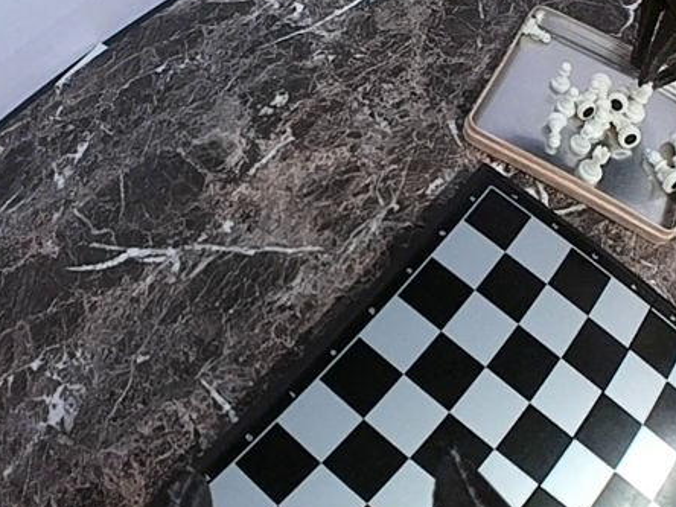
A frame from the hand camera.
Prompt: Camera distance of the point at (532,375)? Measure in centimeters.
Response: 26.7cm

Prompt: The point at (174,207) from the point at (436,11), distance? Measure in centimeters.
Response: 27.4cm

Prompt: does the camera sit more than 40cm from the point at (52,360)
Response: no

Prompt: Which one is more distant from the lens: the point at (61,457) or the point at (174,207)?
Response: the point at (174,207)

Prompt: Which one is closer up, the point at (559,165) or the point at (436,11)?
Response: the point at (559,165)

Prompt: Report the depth value at the point at (236,299). Measure in centimeters.
Response: 30.9cm

